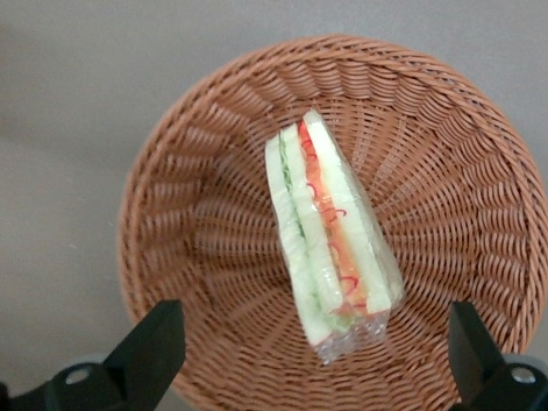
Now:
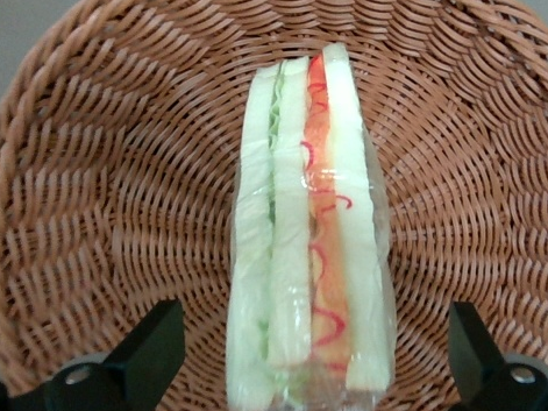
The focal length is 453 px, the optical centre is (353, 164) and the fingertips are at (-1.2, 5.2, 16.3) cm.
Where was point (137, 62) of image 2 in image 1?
[205, 140]
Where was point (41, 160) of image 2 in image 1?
[156, 208]
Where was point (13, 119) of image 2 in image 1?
[137, 187]
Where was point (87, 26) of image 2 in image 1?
[178, 123]
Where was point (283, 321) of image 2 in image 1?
[323, 287]
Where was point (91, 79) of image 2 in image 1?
[181, 155]
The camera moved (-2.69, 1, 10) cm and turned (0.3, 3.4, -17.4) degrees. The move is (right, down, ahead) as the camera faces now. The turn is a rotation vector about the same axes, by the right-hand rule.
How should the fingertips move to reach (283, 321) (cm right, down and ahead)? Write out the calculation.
In image 1: (323, 287)
Lens distortion: small
With the camera's turn undone = (323, 287) rotated by (-0.3, -3.4, 17.4) degrees = (260, 272)
Disparity in y = 272 - 321 = -49 px
Pixels from centre = 272 - 164 = 108 px
Depth = (focal length · move down - pixels from centre · move ahead) / disparity = (453 · 1 - 108 · 10) / (-49) = (453 - 1080) / (-49) = -627 / (-49) = 12.8 cm
Right of the camera = (x - centre x) · depth / focal length = (283 - 353) · 12.8 / 453 = -2.0 cm
Down from the camera = (y - centre y) · depth / focal length = (321 - 164) · 12.8 / 453 = 4.4 cm
Offset = (right, down, depth) - fingertips = (-2.0, 4.4, 12.8) - (-1.2, 5.2, 16.3) = (-0.8, -0.8, -3.5) cm
Would closing now pinch that exact spot? maybe
